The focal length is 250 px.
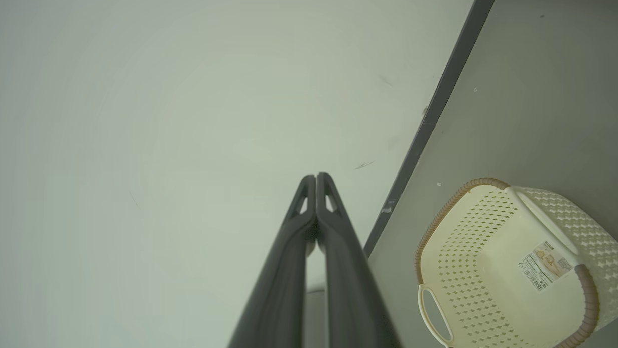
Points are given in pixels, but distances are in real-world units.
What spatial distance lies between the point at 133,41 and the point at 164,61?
0.181 feet

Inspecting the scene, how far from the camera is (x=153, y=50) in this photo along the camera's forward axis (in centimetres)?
42.1

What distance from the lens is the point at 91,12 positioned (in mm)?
361

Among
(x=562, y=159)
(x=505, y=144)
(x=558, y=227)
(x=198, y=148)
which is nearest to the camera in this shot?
(x=558, y=227)

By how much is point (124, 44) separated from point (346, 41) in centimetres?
40.5

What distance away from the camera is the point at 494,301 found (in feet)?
1.471

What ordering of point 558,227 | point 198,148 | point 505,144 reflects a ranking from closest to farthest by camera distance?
point 558,227, point 505,144, point 198,148

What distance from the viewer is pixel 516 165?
0.420 meters

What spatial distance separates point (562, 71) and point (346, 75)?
356 millimetres

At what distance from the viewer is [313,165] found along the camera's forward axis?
69.5 cm

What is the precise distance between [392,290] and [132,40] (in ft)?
2.962

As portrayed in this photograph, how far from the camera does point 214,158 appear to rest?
1.999 ft

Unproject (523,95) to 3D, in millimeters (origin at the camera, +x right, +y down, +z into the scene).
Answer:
(360, -131, 404)

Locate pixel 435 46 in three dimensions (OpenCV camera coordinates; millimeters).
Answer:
(281, -283, 540)

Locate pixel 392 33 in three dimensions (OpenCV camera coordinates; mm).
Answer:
(172, -289, 501)

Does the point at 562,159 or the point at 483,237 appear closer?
the point at 562,159

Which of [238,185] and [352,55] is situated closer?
[352,55]

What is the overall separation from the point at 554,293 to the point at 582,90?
296mm

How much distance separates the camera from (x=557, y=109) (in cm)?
35.6

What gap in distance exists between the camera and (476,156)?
1.627ft

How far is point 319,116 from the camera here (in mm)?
598

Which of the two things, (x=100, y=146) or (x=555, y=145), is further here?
(x=100, y=146)

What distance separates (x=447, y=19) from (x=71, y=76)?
733 mm
